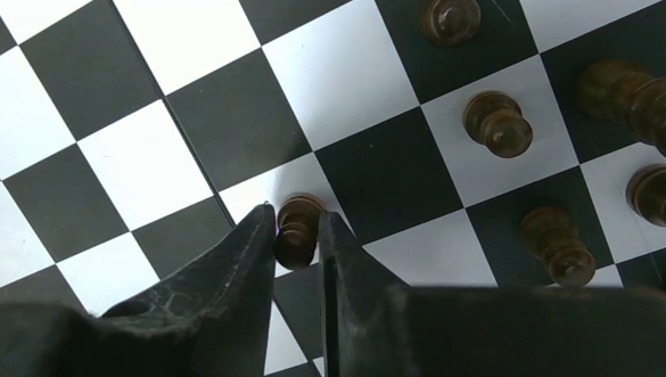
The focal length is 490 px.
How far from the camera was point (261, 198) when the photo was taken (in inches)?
6.32

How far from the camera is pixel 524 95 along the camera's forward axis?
0.14m

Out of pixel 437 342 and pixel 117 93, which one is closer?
pixel 437 342

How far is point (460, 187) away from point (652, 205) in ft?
0.17

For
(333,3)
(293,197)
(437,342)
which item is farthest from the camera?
(293,197)

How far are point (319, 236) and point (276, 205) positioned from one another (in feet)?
0.10

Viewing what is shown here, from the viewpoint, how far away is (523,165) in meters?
0.15

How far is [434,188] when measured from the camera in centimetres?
15.3

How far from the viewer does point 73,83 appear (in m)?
0.15

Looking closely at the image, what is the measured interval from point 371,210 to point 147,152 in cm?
7.6

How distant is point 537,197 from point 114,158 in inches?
5.38

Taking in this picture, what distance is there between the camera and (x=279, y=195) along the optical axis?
0.523ft

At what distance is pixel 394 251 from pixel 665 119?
0.09m

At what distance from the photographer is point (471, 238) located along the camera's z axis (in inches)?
6.22

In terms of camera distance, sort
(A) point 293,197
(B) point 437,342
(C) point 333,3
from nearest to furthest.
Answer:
(B) point 437,342 → (C) point 333,3 → (A) point 293,197

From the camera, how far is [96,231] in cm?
17.2

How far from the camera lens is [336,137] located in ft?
0.49

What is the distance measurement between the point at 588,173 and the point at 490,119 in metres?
0.04

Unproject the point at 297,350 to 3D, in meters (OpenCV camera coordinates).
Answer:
(-0.013, 0.059, 0.181)

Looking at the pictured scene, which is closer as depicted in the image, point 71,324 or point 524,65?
point 71,324

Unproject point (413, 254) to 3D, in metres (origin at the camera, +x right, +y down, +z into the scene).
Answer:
(0.026, 0.021, 0.162)

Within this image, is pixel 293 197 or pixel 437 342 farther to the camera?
pixel 293 197

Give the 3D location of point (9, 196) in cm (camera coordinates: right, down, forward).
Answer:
(-11.6, 0.3, 17.1)
